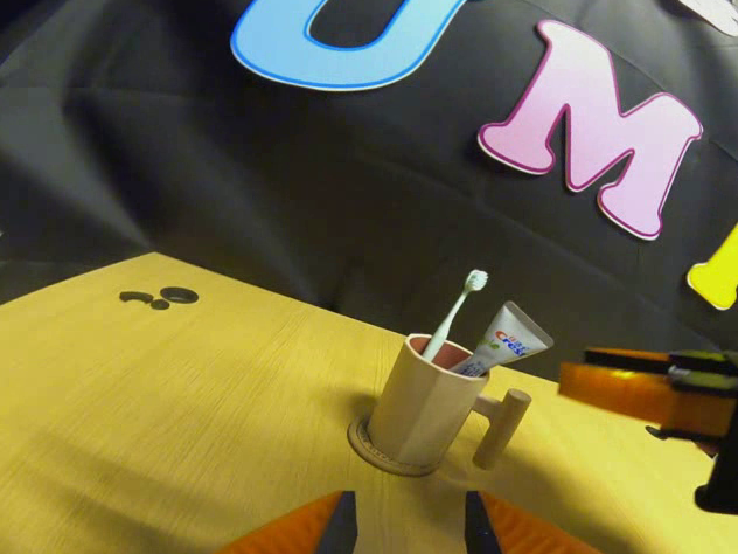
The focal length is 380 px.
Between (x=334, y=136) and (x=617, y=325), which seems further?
(x=617, y=325)

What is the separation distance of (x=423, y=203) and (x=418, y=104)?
159 mm

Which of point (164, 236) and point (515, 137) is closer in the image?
point (515, 137)

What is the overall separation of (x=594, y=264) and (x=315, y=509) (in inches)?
22.56

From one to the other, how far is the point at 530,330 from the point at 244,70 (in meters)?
0.509

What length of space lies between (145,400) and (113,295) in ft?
0.707

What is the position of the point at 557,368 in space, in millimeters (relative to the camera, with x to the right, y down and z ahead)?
(345, 184, 602)

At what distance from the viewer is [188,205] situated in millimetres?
524

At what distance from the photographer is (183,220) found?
0.536m

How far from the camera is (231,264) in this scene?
0.566 m

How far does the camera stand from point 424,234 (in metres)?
0.527

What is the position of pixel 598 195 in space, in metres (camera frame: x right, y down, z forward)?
(0.338, -0.154, 0.480)

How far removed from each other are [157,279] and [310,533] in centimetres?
48.4

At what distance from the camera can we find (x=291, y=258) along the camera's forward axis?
55.8 centimetres

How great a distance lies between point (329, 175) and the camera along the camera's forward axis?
0.498 m

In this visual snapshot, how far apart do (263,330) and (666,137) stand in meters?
0.699

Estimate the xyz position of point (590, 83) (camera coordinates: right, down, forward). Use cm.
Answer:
(30.4, -34.4, 41.3)

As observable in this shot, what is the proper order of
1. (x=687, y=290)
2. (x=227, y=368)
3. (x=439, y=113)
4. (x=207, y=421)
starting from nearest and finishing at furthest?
(x=207, y=421), (x=227, y=368), (x=439, y=113), (x=687, y=290)

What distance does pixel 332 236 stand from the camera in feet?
1.767

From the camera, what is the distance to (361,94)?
0.442 m

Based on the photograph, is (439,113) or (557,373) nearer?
(439,113)

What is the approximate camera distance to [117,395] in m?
0.233

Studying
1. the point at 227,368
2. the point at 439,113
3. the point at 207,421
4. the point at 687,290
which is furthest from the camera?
the point at 687,290
